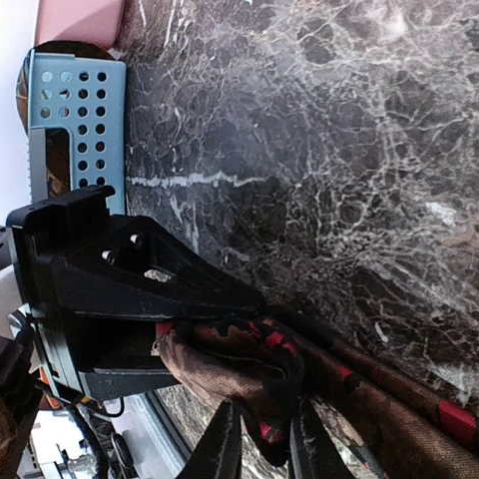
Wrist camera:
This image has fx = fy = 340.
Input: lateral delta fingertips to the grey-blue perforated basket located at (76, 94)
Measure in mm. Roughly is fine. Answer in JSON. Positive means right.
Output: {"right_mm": -148}
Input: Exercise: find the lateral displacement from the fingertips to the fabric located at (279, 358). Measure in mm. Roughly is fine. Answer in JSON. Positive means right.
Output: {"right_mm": 5}
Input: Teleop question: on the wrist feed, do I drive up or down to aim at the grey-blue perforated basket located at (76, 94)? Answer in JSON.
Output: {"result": "up"}
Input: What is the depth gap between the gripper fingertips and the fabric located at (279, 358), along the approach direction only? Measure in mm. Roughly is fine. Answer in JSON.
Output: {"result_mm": 16}
